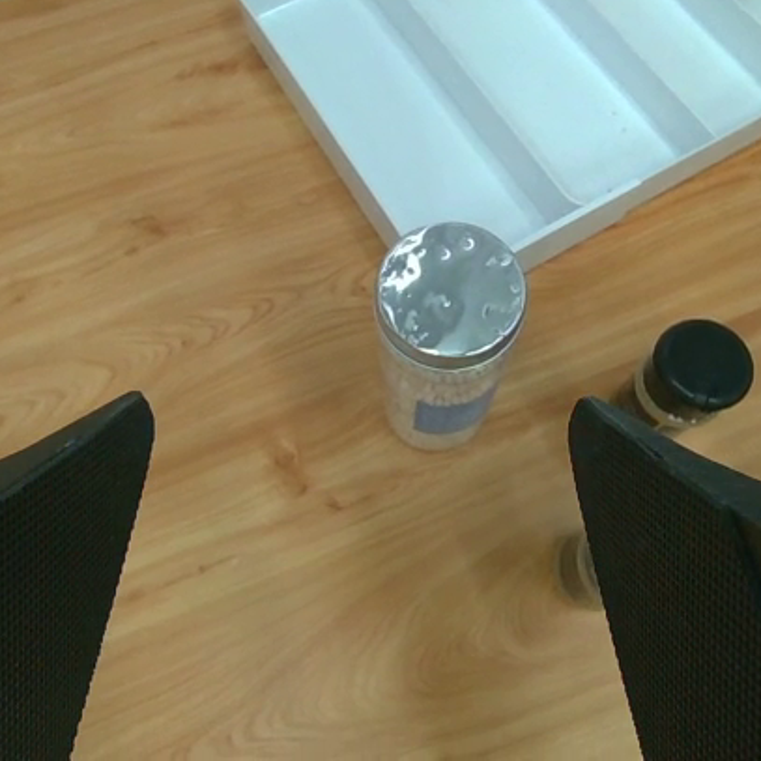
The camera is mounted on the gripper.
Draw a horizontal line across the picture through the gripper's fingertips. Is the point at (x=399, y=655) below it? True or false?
True.
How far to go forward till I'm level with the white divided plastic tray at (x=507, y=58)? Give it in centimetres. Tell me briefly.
37.5 cm forward.
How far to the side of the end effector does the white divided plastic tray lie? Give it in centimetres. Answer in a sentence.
It comes to 9.7 cm to the right.
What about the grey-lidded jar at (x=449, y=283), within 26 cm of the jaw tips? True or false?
True.
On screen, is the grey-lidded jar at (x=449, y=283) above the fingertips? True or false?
True.
